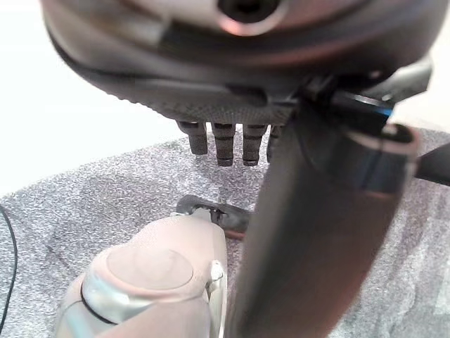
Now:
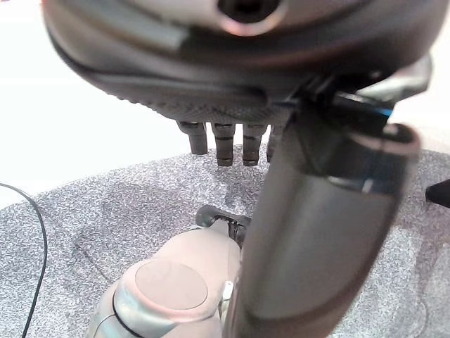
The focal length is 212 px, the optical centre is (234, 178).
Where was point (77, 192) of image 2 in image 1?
[46, 191]
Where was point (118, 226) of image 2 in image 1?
[93, 224]
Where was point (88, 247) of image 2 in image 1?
[63, 248]
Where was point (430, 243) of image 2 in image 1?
[415, 218]
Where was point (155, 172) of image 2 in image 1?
[128, 164]
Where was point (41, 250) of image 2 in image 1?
[12, 255]
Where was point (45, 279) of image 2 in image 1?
[18, 285]
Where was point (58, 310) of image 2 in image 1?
[36, 318]
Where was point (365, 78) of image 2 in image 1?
on the gripper
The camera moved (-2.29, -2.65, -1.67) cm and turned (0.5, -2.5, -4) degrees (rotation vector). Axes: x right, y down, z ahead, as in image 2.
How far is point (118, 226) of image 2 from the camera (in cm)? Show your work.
Match in image 1: (93, 224)
Lens distortion: small
Without the rotation = (93, 224) rotated by (-0.5, 2.5, 4) degrees = (103, 215)
Parallax in x = 103 − 118 = -15 px
Pixels from centre = 103 − 234 = -131 px
Depth = (focal length × move right − pixels from centre × move ahead) / parallax = (212 × (-2.29) − (-131) × (-1.67)) / (-15) = (-485.48 − 218.77) / (-15) = -704.25 / (-15) = 47.0 cm
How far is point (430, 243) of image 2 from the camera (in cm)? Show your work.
Match in image 1: (415, 218)
Lens distortion: small
Without the rotation = (415, 218) rotated by (-0.5, 2.5, 4) degrees = (429, 235)
Parallax in y = 235 − 243 = -8 px, too small to triangulate
Depth ≈ 53.5 cm
